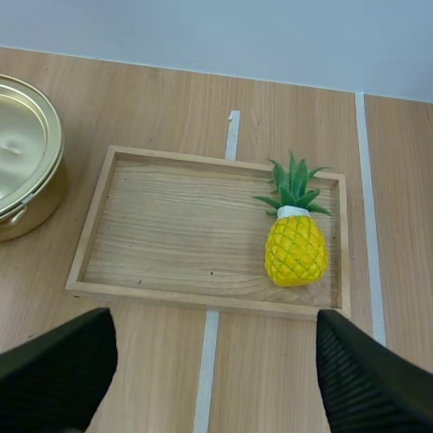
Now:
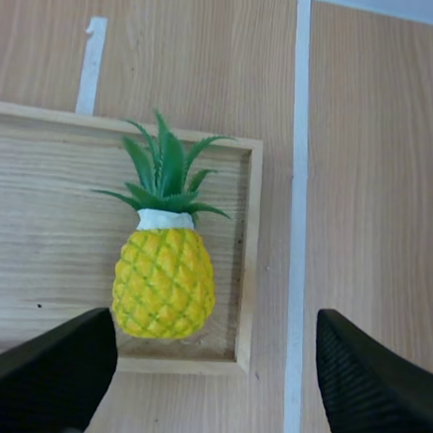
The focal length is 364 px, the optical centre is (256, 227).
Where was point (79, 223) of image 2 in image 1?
[233, 225]
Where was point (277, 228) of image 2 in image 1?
[357, 232]
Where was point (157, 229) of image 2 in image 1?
[294, 216]
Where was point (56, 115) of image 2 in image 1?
[221, 161]
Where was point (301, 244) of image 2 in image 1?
[374, 242]
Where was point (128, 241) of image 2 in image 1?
[275, 224]
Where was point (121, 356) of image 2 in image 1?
[266, 302]
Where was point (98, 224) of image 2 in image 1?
[244, 226]
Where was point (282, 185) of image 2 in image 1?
[357, 205]
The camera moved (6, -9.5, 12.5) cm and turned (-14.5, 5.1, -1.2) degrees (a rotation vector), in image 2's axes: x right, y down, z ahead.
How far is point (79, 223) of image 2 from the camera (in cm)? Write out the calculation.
Match in image 1: (233, 225)
Lens distortion: small
Without the rotation = (233, 225) rotated by (14.5, -5.1, 1.2) degrees = (200, 129)
Parallax in x = 200 - 79 = 121 px
Pixels from centre = 200 - 256 = -56 px
Depth = (focal length × move right - pixels from centre × move ahead) / parallax = (364 × 6 - (-56) × 12.5) / 121 = (2184 - (-700)) / 121 = 2884 / 121 = 23.8 cm
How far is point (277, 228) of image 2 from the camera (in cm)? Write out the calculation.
Match in image 1: (357, 232)
Lens distortion: small
Without the rotation = (357, 232) rotated by (14.5, -5.1, 1.2) degrees = (326, 141)
Parallax in y = 141 - 228 = -87 px
Pixels from centre = 141 - 227 = -86 px
Depth = (focal length × move down - pixels from centre × move ahead) / parallax = (364 × (-9.5) - (-86) × 12.5) / (-87) = (-3458 - (-1075)) / (-87) = -2383 / (-87) = 27.4 cm
